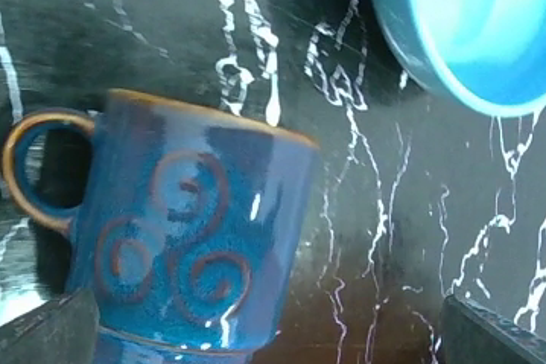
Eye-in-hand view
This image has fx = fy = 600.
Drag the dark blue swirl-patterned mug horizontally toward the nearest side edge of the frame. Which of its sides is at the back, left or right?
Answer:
Right
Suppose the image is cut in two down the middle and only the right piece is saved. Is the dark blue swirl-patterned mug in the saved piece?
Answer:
No
